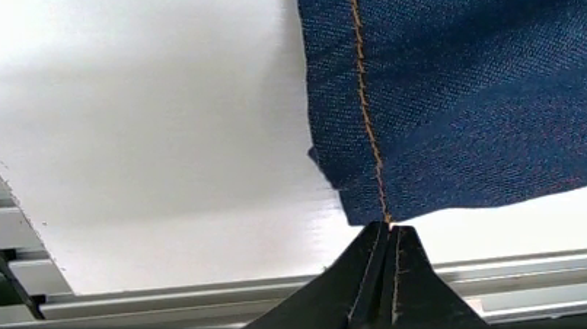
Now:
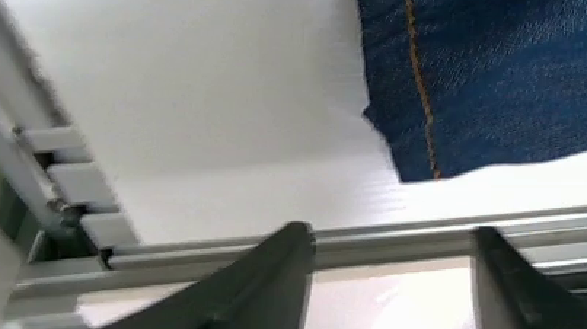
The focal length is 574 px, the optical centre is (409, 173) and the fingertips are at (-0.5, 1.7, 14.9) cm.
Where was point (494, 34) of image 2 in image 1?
[448, 73]
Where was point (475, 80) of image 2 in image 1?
[428, 121]
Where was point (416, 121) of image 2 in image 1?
[365, 162]
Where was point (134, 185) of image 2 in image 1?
[66, 232]
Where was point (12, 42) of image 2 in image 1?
out of view
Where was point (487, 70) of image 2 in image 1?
[441, 111]
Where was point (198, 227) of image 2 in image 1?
[137, 275]
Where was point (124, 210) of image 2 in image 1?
[55, 257]
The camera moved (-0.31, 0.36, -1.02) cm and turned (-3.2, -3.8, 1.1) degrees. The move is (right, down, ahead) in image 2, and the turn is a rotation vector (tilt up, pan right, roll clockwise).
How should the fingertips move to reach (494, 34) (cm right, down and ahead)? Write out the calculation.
Match in image 1: (448, 73)
Lens distortion: small
Without the rotation = (448, 73) rotated by (3.2, 3.8, -1.1) degrees = (485, 38)
Parallax in x = 485 - 494 = -9 px, too small to triangulate
Depth ≈ 15.3 cm
Right of the camera = (x - centre x) * depth / focal length = (494 - 409) * 15.3 / 574 = 2.3 cm
Down from the camera = (y - centre y) * depth / focal length = (34 - 173) * 15.3 / 574 = -3.7 cm
From the fingertips = (right, down, depth) - fingertips = (2.3, -3.7, 15.3) - (-0.5, 1.7, 14.9) = (2.8, -5.4, 0.4) cm
Would closing now pinch that exact spot? no
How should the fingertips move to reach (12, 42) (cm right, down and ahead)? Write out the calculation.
Match in image 1: out of view, so can't triangulate
Depth ≈ 15.6 cm
Right of the camera ≈ -11.0 cm
Down from the camera ≈ -3.6 cm
From the fingertips = (right, down, depth) - fingertips = (-11.0, -3.6, 15.6) - (-0.5, 1.7, 14.9) = (-10.5, -5.3, 0.7) cm
Would closing now pinch that exact spot? no
